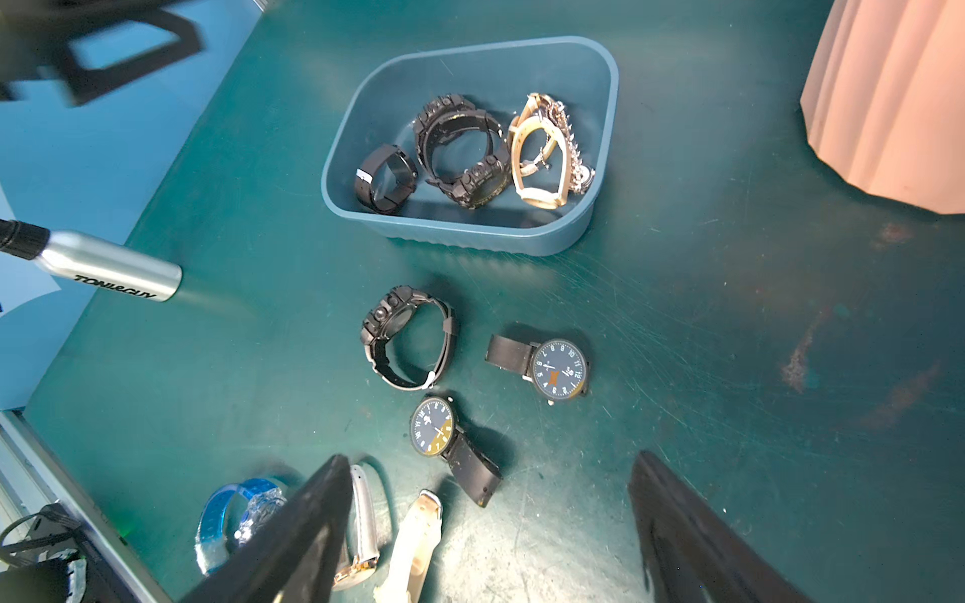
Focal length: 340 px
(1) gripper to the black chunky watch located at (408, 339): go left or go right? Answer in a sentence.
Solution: Compared with the jaws, the black chunky watch located at (408, 339) is off to the left.
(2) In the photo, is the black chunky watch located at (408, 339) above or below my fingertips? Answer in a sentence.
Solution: The black chunky watch located at (408, 339) appears above the fingertips in the photo.
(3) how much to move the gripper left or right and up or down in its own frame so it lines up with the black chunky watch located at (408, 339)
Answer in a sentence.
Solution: The gripper should go 6.7 centimetres to the left and 8.5 centimetres down.
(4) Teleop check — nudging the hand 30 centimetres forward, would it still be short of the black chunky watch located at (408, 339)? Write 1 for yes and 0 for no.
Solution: 0
